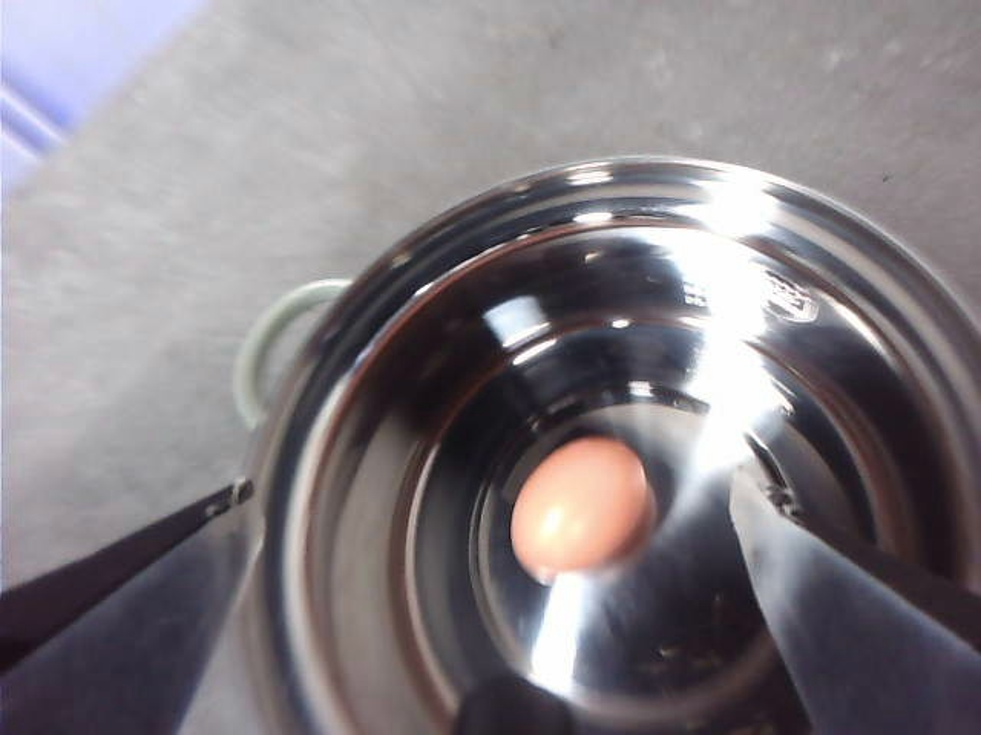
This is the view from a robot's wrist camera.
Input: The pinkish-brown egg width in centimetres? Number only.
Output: 5.6
